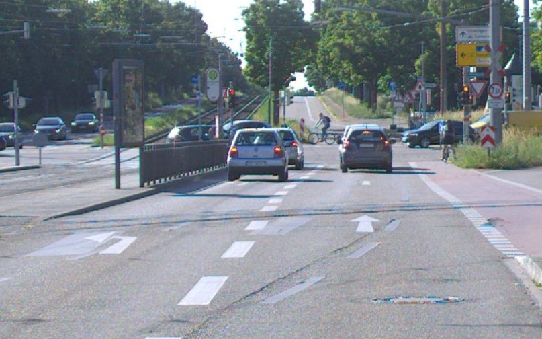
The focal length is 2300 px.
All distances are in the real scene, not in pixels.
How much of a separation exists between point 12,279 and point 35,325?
4.66m

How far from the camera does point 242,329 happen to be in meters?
16.4

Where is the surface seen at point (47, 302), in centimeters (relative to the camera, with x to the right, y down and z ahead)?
(-184, 108, 1911)

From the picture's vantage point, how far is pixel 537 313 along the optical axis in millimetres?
17528

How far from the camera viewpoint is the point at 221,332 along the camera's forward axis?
16353mm

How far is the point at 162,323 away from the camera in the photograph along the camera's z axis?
1694cm

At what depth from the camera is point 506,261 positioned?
77.0ft

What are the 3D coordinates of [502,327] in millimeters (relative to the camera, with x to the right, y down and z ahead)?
(1654, 1127, 16450)

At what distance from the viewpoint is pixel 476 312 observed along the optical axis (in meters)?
17.7

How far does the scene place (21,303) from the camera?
62.2 ft

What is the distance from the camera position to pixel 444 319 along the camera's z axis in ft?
55.8

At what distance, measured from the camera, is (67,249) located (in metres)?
26.0

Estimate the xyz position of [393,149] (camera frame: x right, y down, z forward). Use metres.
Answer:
(4.04, -0.64, 75.88)

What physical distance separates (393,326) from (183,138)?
41.1 m

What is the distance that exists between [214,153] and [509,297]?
4925 cm

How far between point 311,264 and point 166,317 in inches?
240
